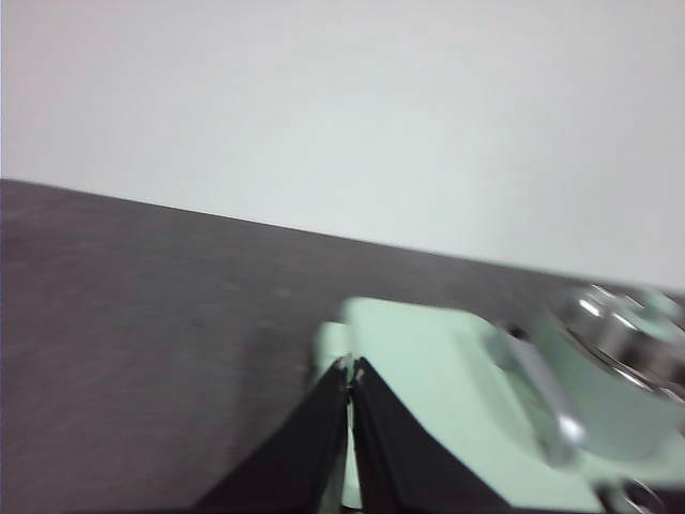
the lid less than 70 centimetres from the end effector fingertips Yes
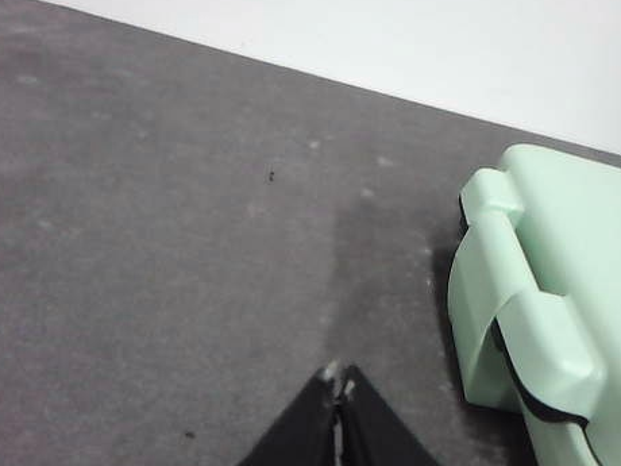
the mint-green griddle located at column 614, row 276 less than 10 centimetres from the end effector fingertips No
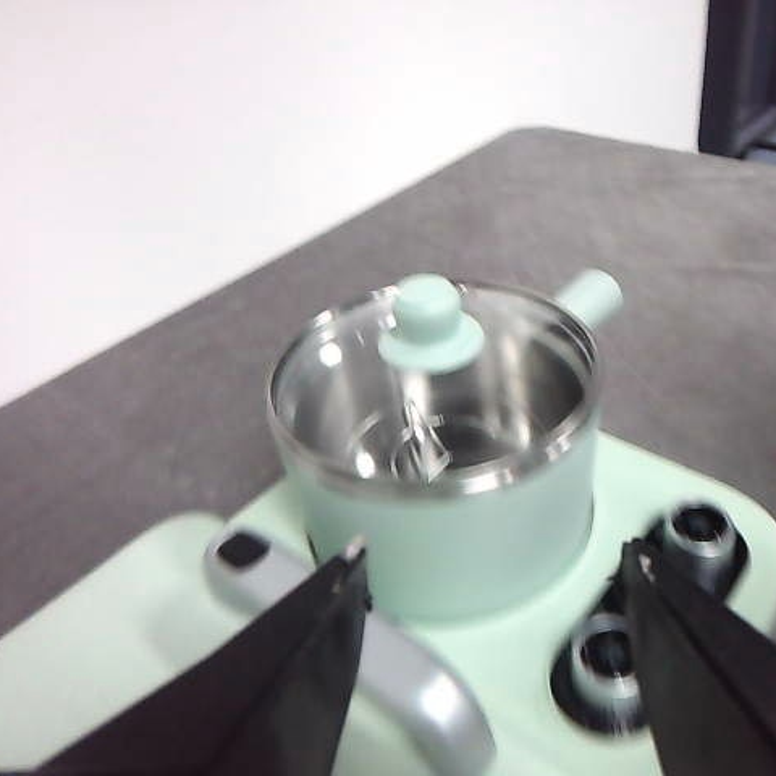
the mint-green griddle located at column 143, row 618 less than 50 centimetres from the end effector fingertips Yes
